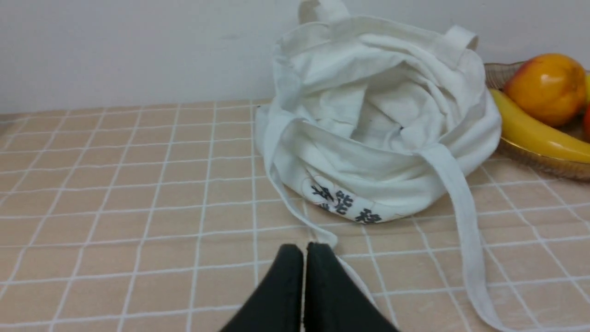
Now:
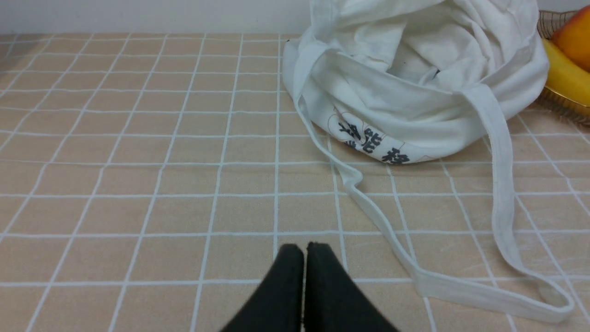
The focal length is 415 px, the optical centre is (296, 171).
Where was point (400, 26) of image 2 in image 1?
[361, 89]
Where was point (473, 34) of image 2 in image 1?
[429, 92]
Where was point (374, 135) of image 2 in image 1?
[345, 197]
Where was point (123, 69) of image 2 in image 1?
[100, 144]
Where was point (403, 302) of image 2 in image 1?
out of view
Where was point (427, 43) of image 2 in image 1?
[389, 101]
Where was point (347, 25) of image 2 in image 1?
[313, 92]
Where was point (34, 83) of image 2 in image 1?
[11, 164]
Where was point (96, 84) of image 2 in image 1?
[73, 161]
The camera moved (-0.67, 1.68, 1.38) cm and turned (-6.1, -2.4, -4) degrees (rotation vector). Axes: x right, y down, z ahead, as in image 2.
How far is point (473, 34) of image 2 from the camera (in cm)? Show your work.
Same point in image 1: (429, 92)
Lens distortion: small
Without the rotation = (429, 92) rotated by (6.1, 2.4, 4) degrees = (459, 54)
Disparity in y = 54 - 34 = 20 px
Pixels from centre = 54 - 171 = -117 px
Depth = (focal length * move down - pixels from centre * move ahead) / disparity = (415 * 1.68 - (-117) * 1.38) / 20 = (697.2 - (-161.46)) / 20 = 858.66 / 20 = 42.9 cm
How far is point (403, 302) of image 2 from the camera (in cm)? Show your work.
Same point in image 1: out of view, so can't triangulate
Estimated depth: about 25.8 cm
